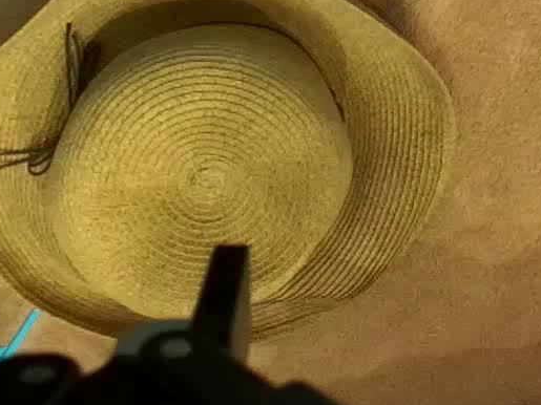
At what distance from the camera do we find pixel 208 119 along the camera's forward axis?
0.417 m

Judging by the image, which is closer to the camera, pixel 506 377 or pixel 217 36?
pixel 217 36

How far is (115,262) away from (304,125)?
0.426ft

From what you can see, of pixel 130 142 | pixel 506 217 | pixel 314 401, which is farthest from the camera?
pixel 506 217

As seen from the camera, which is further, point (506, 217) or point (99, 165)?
point (506, 217)

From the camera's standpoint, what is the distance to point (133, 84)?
0.414 metres

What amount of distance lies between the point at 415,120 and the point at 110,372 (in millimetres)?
412

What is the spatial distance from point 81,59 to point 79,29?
0.021 m

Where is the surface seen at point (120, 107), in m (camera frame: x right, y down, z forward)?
(-0.079, -0.051, 0.413)

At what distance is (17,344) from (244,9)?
1.034 feet

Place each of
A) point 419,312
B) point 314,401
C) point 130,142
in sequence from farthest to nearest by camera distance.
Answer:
1. point 419,312
2. point 130,142
3. point 314,401

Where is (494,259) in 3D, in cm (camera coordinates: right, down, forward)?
(16.3, 4.2, 55.2)

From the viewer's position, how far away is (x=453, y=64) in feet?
1.659

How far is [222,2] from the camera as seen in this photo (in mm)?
484

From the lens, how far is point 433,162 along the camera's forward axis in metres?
0.506

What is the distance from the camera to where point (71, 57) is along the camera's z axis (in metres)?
0.500

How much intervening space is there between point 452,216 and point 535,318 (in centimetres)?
10.2

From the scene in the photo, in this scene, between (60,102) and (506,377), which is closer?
(60,102)

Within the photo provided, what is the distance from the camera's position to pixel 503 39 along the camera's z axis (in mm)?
493

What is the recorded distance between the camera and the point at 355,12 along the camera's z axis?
465 mm

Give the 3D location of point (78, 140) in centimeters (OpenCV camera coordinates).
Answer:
(-10.2, -3.4, 41.7)

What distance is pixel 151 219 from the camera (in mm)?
432

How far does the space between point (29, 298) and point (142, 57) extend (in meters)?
0.219
